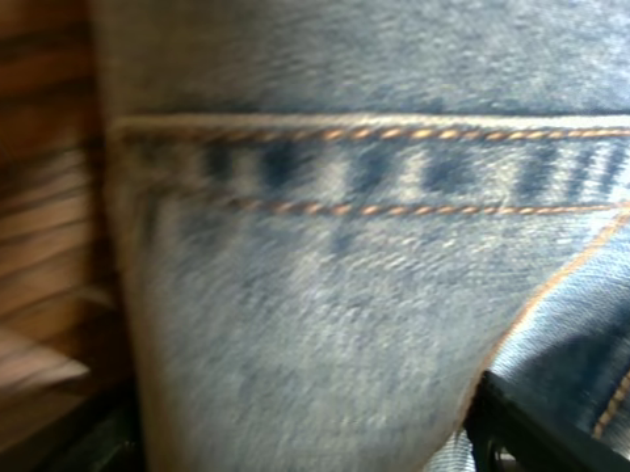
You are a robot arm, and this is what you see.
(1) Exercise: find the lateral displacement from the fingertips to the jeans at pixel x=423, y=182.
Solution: Should be 2.7 cm right.
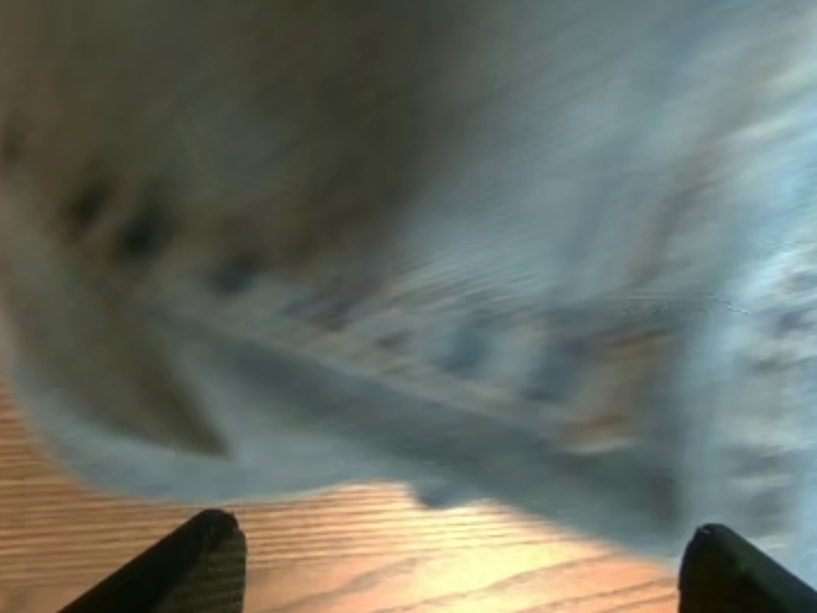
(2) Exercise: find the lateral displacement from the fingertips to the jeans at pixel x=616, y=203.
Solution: Should be 3.1 cm right.
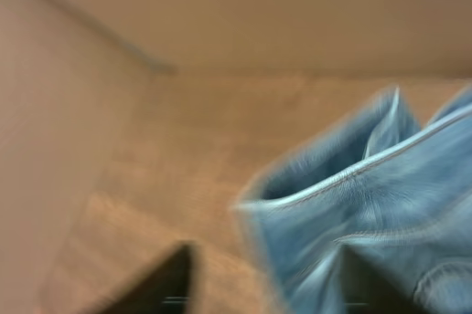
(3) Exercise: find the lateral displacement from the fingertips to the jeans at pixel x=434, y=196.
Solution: Should be 21.1 cm right.
